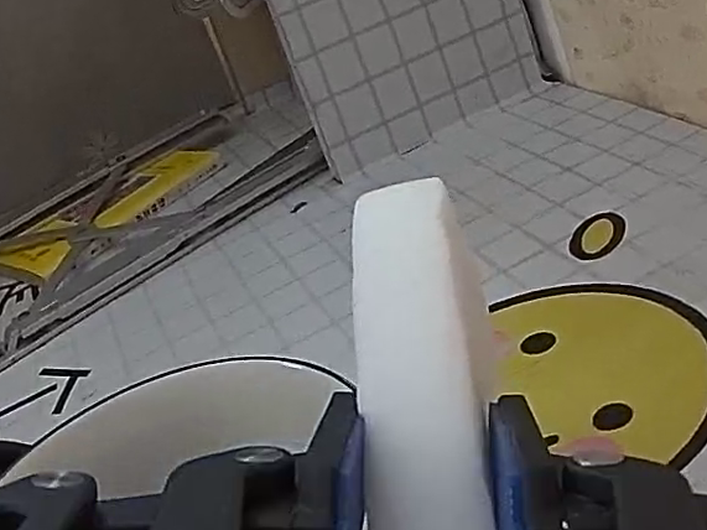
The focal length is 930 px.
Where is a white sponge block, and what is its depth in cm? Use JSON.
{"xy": [415, 289], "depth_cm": 14.7}
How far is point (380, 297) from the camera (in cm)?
14.7
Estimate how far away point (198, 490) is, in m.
0.087
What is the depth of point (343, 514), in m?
0.097
